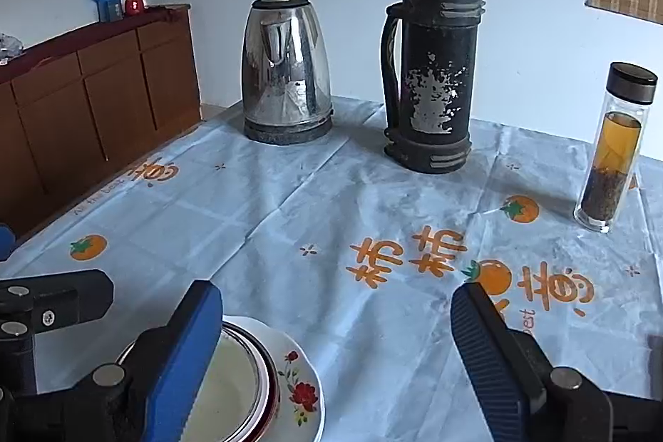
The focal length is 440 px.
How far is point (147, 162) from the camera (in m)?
0.700
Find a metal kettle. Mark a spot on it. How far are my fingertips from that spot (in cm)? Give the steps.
Where the fingertips would meet: pixel (337, 294), depth ≈ 12.9 cm
Metal kettle: pixel (287, 106), depth ≈ 73.4 cm
Ahead = object depth - fingertip depth = 73.4 - 12.9 = 60.5 cm
Right of the fingertips ≈ -8.0 cm
Down from the fingertips ≈ -15.1 cm
Total distance = √(ahead² + right² + down²) = √(60.5² + (-8.0)² + (-15.1)²) = 62.9 cm
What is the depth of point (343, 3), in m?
2.002
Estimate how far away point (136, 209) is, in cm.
58.5
